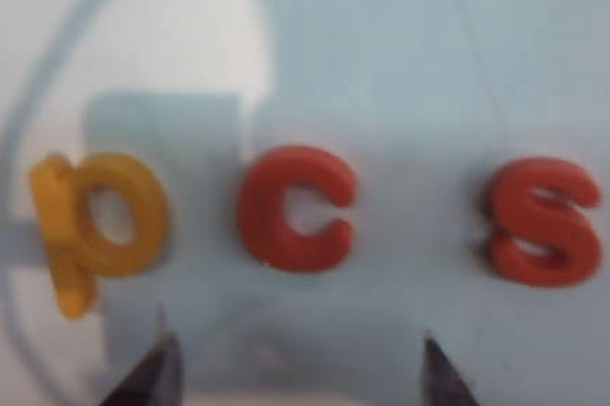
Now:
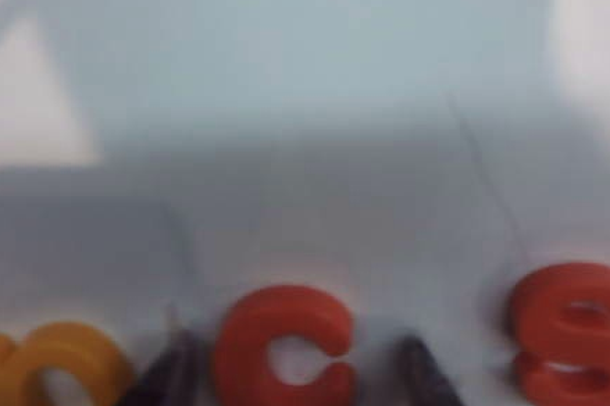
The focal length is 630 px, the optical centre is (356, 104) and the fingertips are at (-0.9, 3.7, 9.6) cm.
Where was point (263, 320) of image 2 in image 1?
[283, 169]
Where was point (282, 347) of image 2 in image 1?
[296, 192]
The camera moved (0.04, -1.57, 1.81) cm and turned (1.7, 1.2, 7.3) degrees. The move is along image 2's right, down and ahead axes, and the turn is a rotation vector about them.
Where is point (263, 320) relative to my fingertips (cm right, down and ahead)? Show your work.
Match in image 1: (283, 169)
Lens distortion: small
Without the rotation = (283, 169) rotated by (-1.7, -1.2, -7.3) degrees = (279, 198)
Parallax in y = 198 − 320 = -122 px
Pixels from centre = 198 − 104 = 94 px
Depth = (focal length × move down − pixels from centre × move ahead) / parallax = (630 × (-1.57) − 94 × 1.81) / (-122) = (-989.1 − 170.14) / (-122) = -1159.24 / (-122) = 9.5 cm
Right of the camera = (x − centre x) × depth / focal length = (263 − 356) × 9.5 / 630 = -1.4 cm
Down from the camera = (y − centre y) × depth / focal length = (320 − 104) × 9.5 / 630 = 3.3 cm
From the fingertips = (right, down, depth) − fingertips = (-1.4, 3.3, 9.5) − (-0.9, 3.7, 9.6) = (-0.5, -0.4, -0.1) cm
Is that point where the fingertips would close? yes
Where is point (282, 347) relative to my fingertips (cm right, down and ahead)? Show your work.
Match in image 1: (296, 192)
Lens distortion: small
Without the rotation = (296, 192) rotated by (-1.7, -1.2, -7.3) degrees = (295, 219)
Parallax in y = 219 − 347 = -128 px
Pixels from centre = 219 − 104 = 115 px
Depth = (focal length × move down − pixels from centre × move ahead) / parallax = (630 × (-1.57) − 115 × 1.81) / (-128) = (-989.1 − 208.15) / (-128) = -1197.25 / (-128) = 9.4 cm
Right of the camera = (x − centre x) × depth / focal length = (282 − 356) × 9.4 / 630 = -1.1 cm
Down from the camera = (y − centre y) × depth / focal length = (347 − 104) × 9.4 / 630 = 3.6 cm
From the fingertips = (right, down, depth) − fingertips = (-1.1, 3.6, 9.4) − (-0.9, 3.7, 9.6) = (-0.2, -0.1, -0.2) cm
Is that point where the fingertips would close? yes
